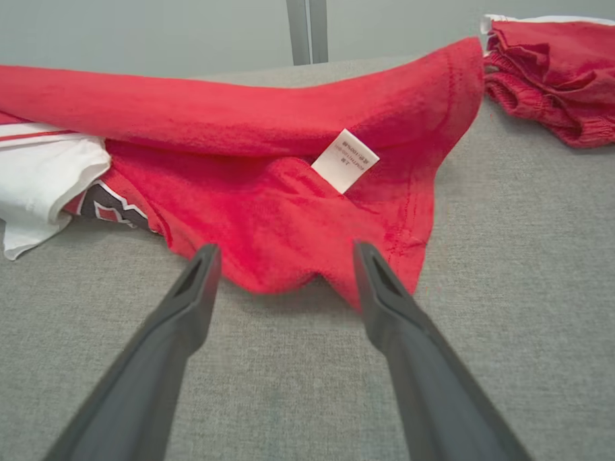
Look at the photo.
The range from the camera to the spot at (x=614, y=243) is 20 centimetres.
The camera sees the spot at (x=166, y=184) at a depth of 22 centimetres.
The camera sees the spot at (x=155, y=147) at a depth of 22 centimetres.
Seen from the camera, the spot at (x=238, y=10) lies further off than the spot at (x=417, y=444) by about 57 centimetres.
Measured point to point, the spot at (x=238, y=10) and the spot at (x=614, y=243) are 70 centimetres apart.
